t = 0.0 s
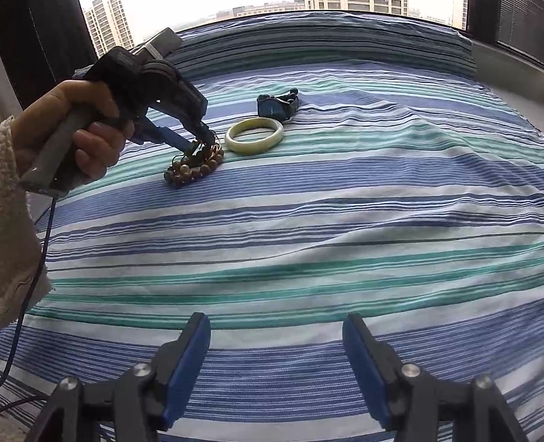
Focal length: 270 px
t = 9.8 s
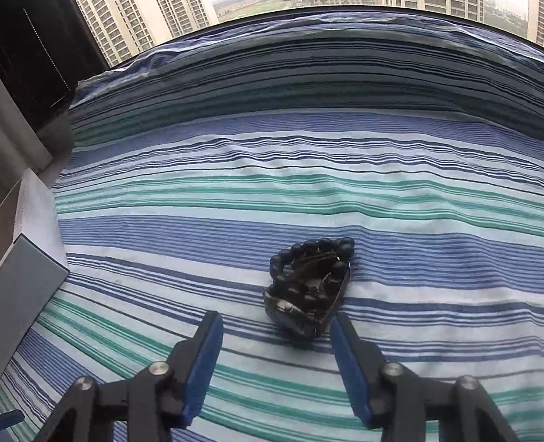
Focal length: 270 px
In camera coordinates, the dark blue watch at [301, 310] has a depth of 167 mm.
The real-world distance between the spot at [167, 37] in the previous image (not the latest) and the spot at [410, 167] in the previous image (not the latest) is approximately 300 mm.
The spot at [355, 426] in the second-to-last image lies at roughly 120 mm from the camera.
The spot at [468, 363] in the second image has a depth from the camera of 136 mm.
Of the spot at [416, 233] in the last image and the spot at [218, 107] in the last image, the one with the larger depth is the spot at [218, 107] in the last image.
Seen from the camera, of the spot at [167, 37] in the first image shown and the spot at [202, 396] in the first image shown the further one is the spot at [167, 37] in the first image shown.
